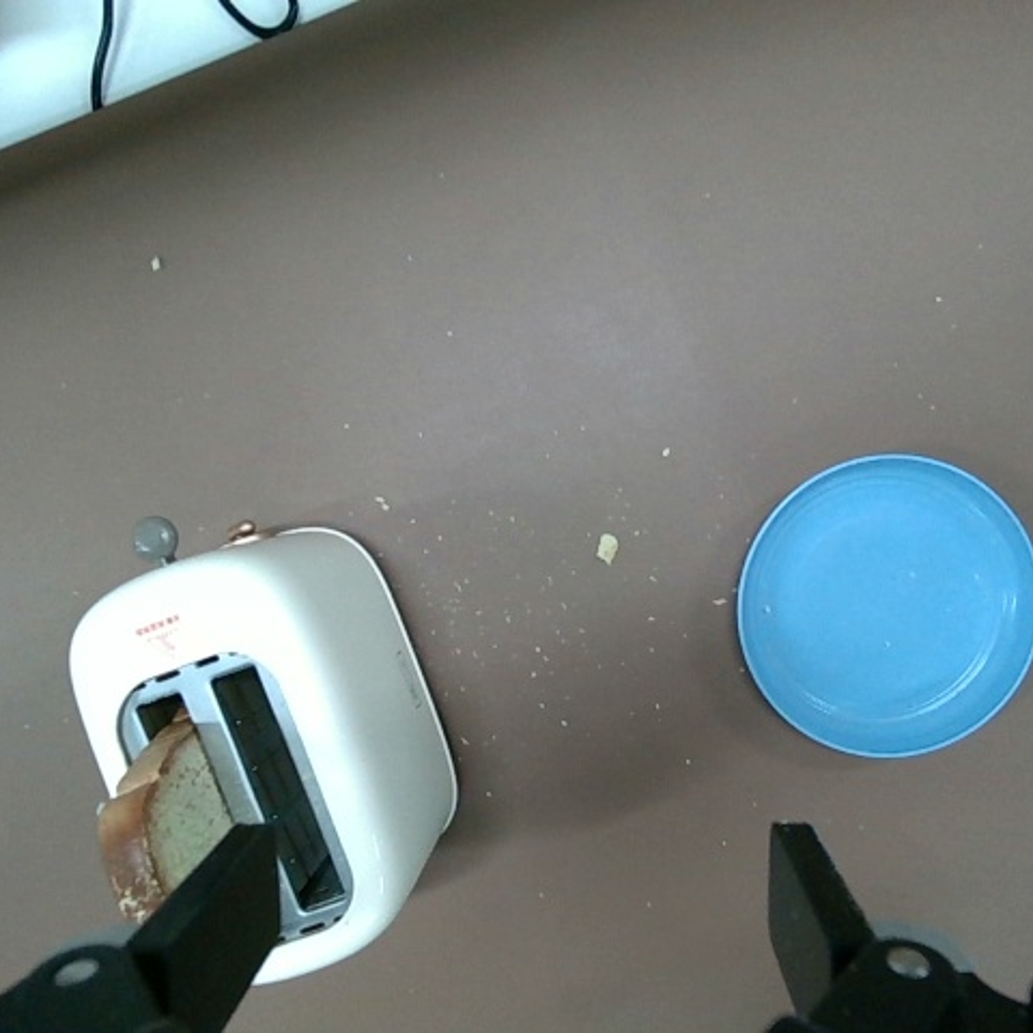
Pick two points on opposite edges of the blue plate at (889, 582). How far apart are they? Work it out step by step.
Actual size ~ 19.9 cm
Edge pixels: (890, 455), (890, 756)
Apparent size = 756 - 455 = 301 px
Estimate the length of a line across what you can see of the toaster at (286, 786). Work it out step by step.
Actual size ~ 21.6 cm
Edge pixels: (194, 555), (353, 953)
Apparent size = sqrt((353 - 194)**2 + (953 - 555)**2) = 429 px
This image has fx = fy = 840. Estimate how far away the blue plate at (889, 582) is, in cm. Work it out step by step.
Depth = focal length * actual size / apparent size = 840 * 19.9 / 301 = 55.5 cm
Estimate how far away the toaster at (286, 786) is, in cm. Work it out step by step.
Depth = focal length * actual size / apparent size = 840 * 21.6 / 429 = 42.3 cm
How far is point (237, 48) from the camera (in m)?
0.55
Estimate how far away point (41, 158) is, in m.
0.56
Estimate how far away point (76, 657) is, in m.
0.41
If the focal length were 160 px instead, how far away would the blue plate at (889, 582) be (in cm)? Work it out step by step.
Depth = focal length * actual size / apparent size = 160 * 19.9 / 301 = 10.6 cm
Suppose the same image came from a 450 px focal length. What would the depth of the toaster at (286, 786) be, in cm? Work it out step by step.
Depth = focal length * actual size / apparent size = 450 * 21.6 / 429 = 22.7 cm
